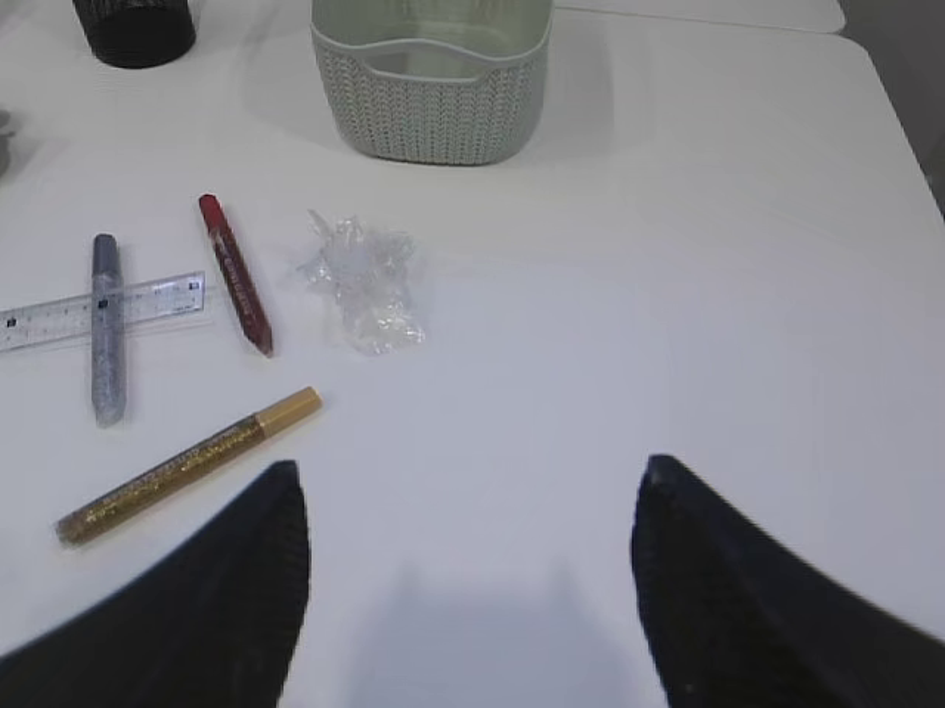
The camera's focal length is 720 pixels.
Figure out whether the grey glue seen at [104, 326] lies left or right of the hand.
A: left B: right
A: left
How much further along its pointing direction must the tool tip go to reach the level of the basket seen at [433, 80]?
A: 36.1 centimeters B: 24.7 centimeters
A: 36.1 centimeters
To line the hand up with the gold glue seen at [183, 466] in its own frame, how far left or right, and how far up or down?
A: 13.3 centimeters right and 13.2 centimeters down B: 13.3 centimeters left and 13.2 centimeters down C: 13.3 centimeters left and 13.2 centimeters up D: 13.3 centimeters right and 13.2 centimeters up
B: 13.3 centimeters left and 13.2 centimeters down
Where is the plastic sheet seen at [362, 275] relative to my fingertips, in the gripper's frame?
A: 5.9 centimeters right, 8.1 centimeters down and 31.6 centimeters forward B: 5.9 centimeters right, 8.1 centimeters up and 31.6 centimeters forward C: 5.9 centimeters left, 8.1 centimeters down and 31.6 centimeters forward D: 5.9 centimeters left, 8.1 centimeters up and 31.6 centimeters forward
C: 5.9 centimeters left, 8.1 centimeters down and 31.6 centimeters forward
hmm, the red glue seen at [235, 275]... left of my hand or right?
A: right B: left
B: left
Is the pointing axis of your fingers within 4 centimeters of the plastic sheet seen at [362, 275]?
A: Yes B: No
B: No
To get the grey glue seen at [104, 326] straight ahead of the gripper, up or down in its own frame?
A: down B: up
A: down
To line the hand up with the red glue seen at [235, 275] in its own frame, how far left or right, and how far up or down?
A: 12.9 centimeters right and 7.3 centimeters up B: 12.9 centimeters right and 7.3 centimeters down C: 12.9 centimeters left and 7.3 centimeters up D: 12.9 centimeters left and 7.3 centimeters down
D: 12.9 centimeters left and 7.3 centimeters down
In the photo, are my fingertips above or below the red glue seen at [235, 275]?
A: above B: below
B: below
